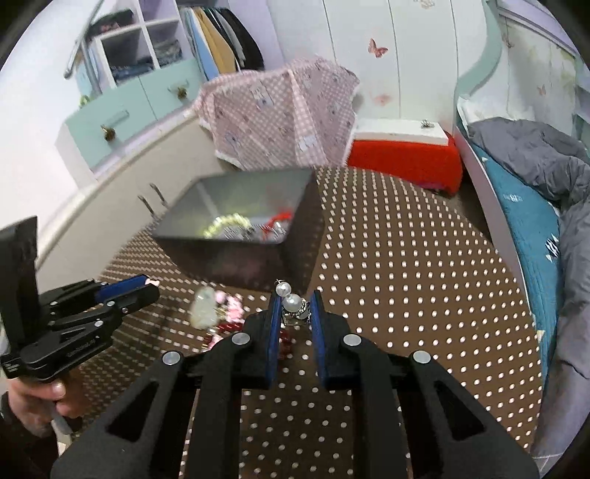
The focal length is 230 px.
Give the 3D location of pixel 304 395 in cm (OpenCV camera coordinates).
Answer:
(0.7, 10.5, 12.9)

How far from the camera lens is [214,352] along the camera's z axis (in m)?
0.065

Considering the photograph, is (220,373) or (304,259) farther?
(304,259)

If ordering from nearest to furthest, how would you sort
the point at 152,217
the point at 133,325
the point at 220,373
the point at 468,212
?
the point at 220,373 < the point at 133,325 < the point at 152,217 < the point at 468,212

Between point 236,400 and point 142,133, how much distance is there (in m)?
1.027

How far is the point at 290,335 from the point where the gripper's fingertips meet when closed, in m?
0.051

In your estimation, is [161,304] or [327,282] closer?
[327,282]

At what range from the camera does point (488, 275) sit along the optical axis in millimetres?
148

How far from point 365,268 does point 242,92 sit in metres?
0.911

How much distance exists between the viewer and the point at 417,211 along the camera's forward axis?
217 millimetres

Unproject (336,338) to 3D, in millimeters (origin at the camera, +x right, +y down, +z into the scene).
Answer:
(15, 35, 76)

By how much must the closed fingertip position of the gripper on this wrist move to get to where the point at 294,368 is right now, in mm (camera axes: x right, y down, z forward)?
(0, 55, 16)

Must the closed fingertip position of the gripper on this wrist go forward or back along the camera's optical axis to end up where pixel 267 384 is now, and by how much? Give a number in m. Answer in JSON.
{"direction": "back", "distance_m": 0.072}

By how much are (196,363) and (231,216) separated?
0.747 feet

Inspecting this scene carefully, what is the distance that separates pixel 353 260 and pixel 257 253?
3.53 inches

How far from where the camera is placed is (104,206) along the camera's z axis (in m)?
0.558

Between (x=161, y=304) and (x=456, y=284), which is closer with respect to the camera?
(x=456, y=284)

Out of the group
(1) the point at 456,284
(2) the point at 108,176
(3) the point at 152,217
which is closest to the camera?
(1) the point at 456,284

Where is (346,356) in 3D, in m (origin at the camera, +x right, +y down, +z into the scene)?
(0.017, 0.039, 0.068)

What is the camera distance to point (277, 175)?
0.213 metres

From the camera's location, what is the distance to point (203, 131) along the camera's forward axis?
2.968 feet

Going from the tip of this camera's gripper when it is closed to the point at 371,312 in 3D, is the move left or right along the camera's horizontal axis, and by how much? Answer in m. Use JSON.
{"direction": "right", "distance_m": 0.058}

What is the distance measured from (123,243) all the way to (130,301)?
2.240 ft

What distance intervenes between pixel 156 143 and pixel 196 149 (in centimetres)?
20.8

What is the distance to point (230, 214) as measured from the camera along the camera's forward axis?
27.4cm

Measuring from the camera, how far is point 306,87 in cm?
75.5

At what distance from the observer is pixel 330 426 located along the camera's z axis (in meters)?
0.110
